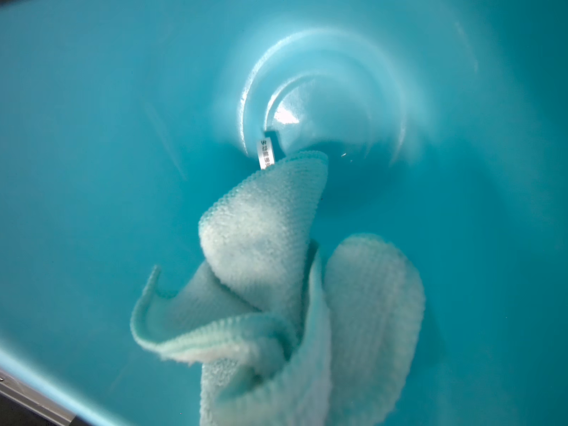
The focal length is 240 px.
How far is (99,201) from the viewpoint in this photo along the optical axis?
3.35 inches

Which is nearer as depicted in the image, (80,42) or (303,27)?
(80,42)

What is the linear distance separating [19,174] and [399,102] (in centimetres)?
14.3

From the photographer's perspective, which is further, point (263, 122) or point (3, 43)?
point (263, 122)

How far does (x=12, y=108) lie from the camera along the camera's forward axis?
6.6 cm

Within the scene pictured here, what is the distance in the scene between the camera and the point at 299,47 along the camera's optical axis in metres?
0.113

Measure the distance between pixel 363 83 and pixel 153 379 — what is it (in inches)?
5.62

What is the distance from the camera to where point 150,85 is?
88 millimetres

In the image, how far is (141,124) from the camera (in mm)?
92

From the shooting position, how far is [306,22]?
0.344 feet

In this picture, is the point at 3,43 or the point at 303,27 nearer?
the point at 3,43

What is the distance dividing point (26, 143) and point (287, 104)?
0.337 ft

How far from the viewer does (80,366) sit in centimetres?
7.7

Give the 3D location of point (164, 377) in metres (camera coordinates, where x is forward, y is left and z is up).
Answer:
(0.083, 0.041, -0.053)

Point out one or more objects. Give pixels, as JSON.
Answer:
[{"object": "cloth", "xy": [272, 258]}]

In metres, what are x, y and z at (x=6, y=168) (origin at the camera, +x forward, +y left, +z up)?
(0.068, 0.080, 0.012)

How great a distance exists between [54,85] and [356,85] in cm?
11.7

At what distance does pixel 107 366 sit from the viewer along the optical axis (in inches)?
3.13
